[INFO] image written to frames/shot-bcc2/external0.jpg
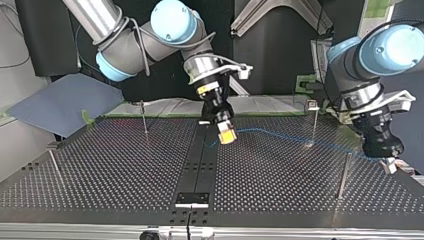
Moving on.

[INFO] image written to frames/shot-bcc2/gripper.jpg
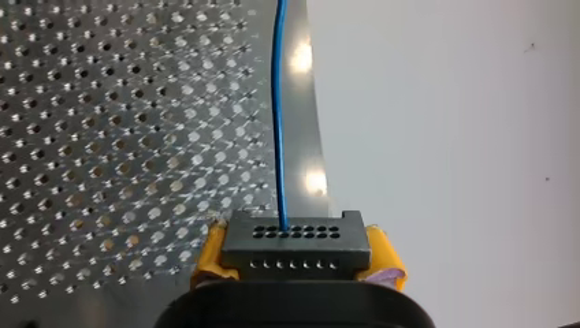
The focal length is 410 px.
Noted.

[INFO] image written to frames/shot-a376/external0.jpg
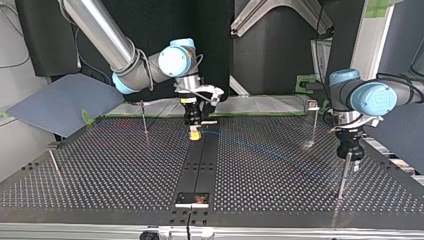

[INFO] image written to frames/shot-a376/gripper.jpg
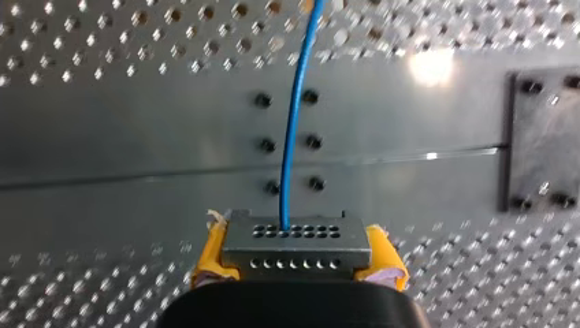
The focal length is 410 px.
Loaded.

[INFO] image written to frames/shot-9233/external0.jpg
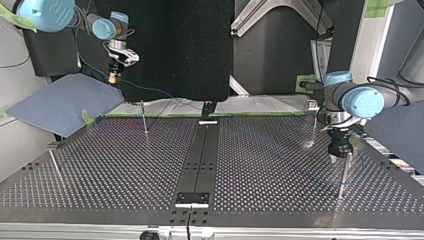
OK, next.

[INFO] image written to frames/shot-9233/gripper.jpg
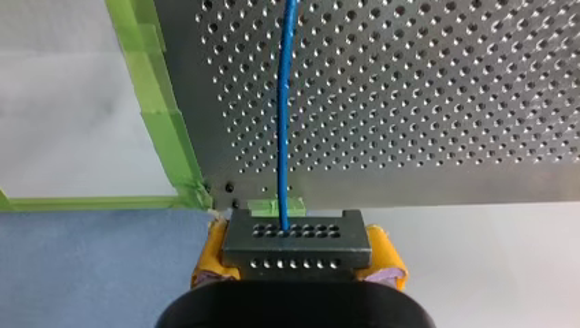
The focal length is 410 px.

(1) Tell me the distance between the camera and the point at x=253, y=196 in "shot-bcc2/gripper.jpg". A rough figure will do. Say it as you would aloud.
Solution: Thirty-seven centimetres.
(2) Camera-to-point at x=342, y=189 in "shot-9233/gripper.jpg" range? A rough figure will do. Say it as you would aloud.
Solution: Forty-seven centimetres.
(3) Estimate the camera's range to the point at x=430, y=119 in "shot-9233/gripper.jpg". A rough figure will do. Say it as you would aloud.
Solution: Forty centimetres.
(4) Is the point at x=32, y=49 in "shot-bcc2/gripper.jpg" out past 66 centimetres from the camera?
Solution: No.
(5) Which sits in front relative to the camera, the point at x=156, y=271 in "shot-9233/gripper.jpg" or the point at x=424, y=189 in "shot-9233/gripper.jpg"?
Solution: The point at x=424, y=189 in "shot-9233/gripper.jpg".
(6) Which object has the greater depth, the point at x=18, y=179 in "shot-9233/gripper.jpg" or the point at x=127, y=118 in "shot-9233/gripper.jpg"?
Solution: The point at x=18, y=179 in "shot-9233/gripper.jpg".
